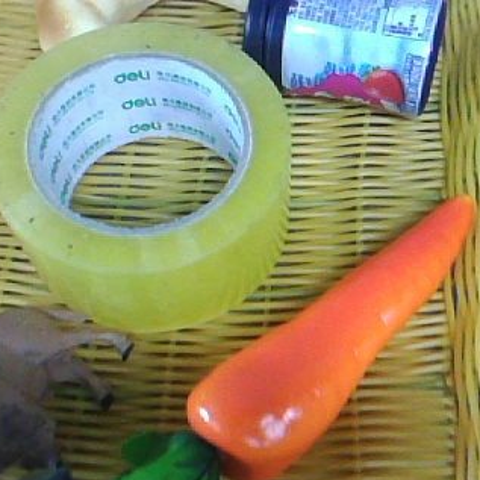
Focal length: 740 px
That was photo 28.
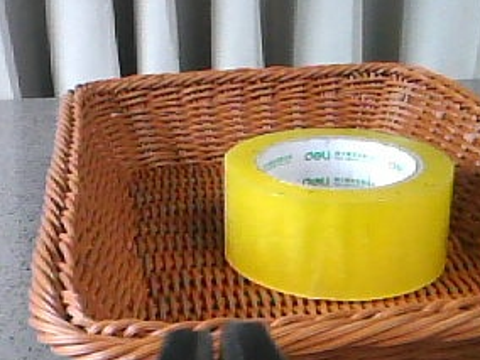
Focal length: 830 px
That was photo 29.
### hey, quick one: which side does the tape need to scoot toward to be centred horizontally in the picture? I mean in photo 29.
Left.

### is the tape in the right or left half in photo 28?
Left.

